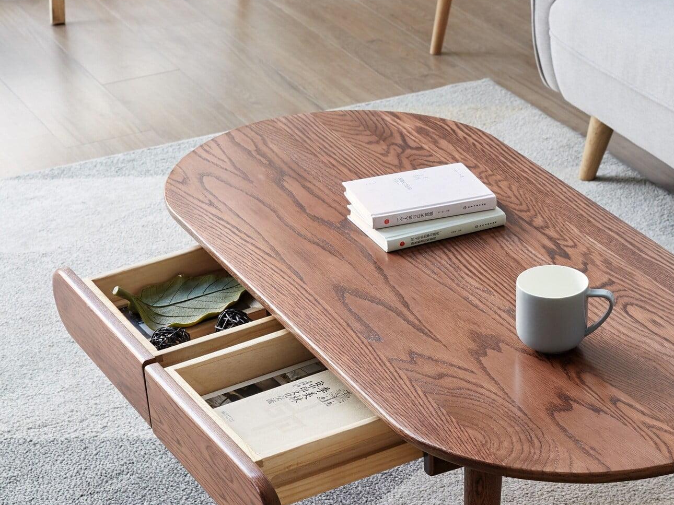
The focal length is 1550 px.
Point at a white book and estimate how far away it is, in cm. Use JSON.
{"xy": [292, 411], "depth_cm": 202.3}
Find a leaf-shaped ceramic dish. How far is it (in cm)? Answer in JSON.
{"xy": [183, 298], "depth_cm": 226.5}
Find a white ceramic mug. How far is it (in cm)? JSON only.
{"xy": [555, 308], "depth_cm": 184.1}
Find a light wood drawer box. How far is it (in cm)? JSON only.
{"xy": [243, 465], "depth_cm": 181.0}
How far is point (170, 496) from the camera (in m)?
2.316
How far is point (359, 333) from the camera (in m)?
1.950
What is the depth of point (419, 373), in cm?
187.9
